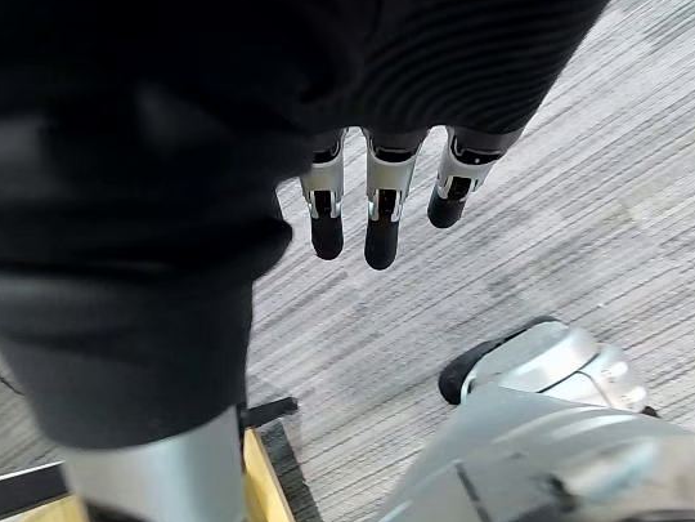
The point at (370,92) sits 7.2 centimeters from the camera.
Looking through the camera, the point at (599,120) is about 49.0 centimeters away.
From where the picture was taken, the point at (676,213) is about 44.7 centimeters away.
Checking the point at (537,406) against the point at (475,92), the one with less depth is the point at (475,92).
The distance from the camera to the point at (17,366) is 5.0 centimeters.
